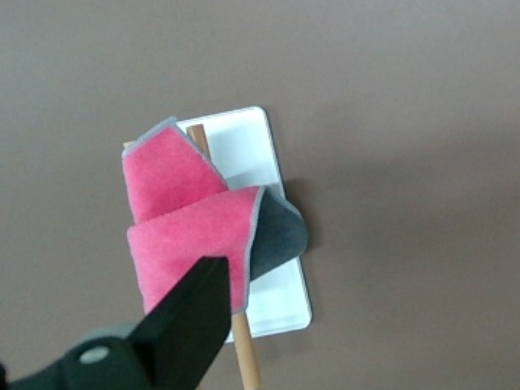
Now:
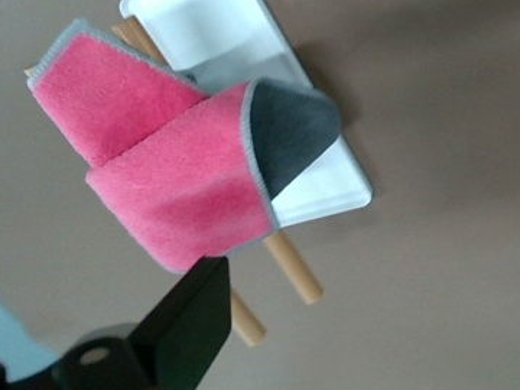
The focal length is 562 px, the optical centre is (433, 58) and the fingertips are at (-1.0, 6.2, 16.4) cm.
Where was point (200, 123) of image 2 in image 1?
[225, 202]
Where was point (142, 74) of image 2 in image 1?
[196, 162]
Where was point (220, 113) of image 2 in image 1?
[240, 198]
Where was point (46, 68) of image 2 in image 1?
[141, 143]
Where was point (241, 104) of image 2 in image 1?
[255, 196]
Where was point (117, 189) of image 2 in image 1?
[152, 240]
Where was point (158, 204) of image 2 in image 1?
[176, 257]
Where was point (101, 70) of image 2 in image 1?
[173, 153]
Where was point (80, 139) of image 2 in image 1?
[140, 198]
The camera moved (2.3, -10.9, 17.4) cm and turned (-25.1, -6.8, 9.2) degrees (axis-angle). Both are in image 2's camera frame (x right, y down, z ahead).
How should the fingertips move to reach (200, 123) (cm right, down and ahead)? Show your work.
Match in image 1: (225, 202)
Lens distortion: small
Without the rotation = (225, 202) rotated by (25.1, 6.8, -9.2) degrees = (307, -24)
Shift in y = -24 − 123 = -147 px
Pixels from centre = -24 − 58 = -82 px
Depth = (focal length × move down − pixels from centre × move ahead) / shift = (562 × (-10.9) − (-82) × 17.4) / (-147) = (-6125.8 − (-1426.8)) / (-147) = -4699 / (-147) = 32.0 cm
Right of the camera = (x − centre x) × depth / focal length = (200 − 433) × 32.0 / 562 = -13.3 cm
Down from the camera = (y − centre y) × depth / focal length = (123 − 58) × 32.0 / 562 = 3.7 cm
From the fingertips = (right, down, depth) − fingertips = (-13.3, 3.7, 32.0) − (-1.0, 6.2, 16.4) = (-12.3, -2.5, 15.6) cm
If I closed now, would that point be between the fingertips? no
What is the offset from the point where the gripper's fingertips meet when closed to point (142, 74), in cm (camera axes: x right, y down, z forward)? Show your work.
Match in image 1: (196, 162)
Lens distortion: small
Without the rotation = (196, 162) rotated by (25.1, 6.8, -9.2) degrees = (270, -56)
Shift in y = -56 − 74 = -130 px
Pixels from centre = -56 − 58 = -114 px
Depth = (focal length × move down − pixels from centre × move ahead) / shift = (562 × (-10.9) − (-114) × 17.4) / (-130) = (-6125.8 − (-1983.6)) / (-130) = -4142.2 / (-130) = 31.9 cm
Right of the camera ≈ -16.7 cm
Down from the camera ≈ 0.9 cm
From the fingertips = (right, down, depth) − fingertips = (-16.7, 0.9, 31.9) − (-1.0, 6.2, 16.4) = (-15.7, -5.3, 15.5) cm
If I closed now, would that point be between the fingertips? no
